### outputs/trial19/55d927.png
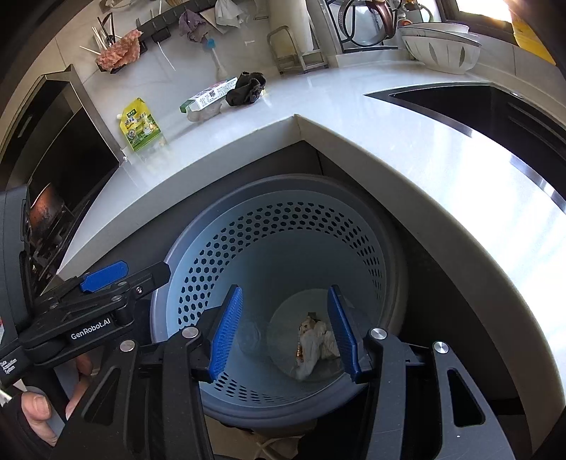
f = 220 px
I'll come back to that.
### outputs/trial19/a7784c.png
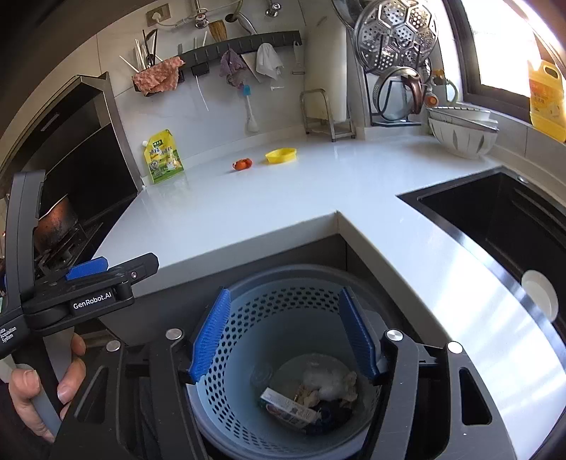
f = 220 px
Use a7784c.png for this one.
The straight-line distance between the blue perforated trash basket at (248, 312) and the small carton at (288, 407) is 0.188 meters.
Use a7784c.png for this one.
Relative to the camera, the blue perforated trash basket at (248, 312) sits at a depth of 0.328 meters.
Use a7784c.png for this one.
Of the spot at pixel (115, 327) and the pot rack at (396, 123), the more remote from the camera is the pot rack at (396, 123).
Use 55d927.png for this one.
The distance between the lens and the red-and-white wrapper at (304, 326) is 0.374 meters.
